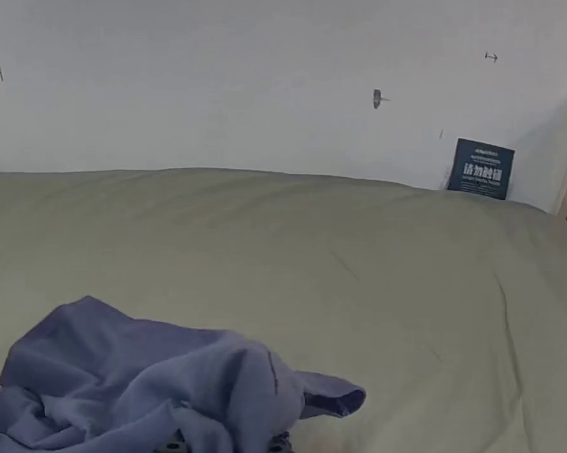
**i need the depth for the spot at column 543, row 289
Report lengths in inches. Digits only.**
18.8

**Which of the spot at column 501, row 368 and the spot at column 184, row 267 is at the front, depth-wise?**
spot at column 501, row 368

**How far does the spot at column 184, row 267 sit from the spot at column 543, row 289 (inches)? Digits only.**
21.4

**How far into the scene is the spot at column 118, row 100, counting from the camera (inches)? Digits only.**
30.5

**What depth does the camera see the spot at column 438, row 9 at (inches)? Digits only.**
27.0

